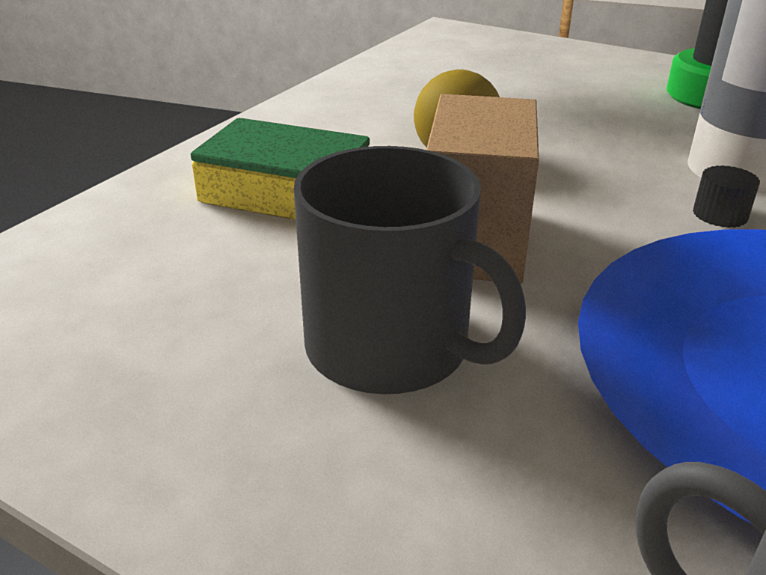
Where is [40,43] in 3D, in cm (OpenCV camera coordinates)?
(-150.2, -107.2, 331.8)

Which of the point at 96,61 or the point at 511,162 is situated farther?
the point at 96,61

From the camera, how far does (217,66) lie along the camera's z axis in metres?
3.108

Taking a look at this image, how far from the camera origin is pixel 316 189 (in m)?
0.370

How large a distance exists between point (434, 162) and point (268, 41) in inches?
110.11

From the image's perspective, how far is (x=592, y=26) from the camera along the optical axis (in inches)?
101.40

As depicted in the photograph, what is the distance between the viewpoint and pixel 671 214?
1.676 feet

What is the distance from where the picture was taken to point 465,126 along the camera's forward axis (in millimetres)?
430

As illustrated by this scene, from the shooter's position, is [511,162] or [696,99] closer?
[511,162]

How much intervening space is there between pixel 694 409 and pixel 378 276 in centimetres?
15.7

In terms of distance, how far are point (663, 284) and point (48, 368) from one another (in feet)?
1.076

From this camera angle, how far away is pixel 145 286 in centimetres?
43.7

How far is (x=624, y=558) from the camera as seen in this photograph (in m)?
0.288

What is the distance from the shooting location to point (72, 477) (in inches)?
12.56

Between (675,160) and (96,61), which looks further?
(96,61)

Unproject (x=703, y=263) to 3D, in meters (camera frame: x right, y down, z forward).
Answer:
(0.186, -0.014, 0.439)

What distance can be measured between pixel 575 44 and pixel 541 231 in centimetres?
42.2
